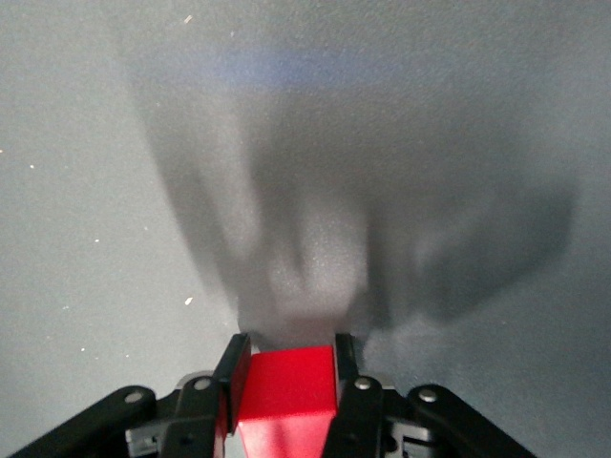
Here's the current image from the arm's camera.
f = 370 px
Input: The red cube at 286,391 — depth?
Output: 12.7 cm.
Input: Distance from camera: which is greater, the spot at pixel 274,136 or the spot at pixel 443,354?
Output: The spot at pixel 443,354.
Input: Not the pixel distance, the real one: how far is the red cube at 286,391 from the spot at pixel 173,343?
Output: 6.6 cm.
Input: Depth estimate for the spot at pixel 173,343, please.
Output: 16.6 cm.
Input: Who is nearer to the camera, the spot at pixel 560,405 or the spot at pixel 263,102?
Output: The spot at pixel 263,102.
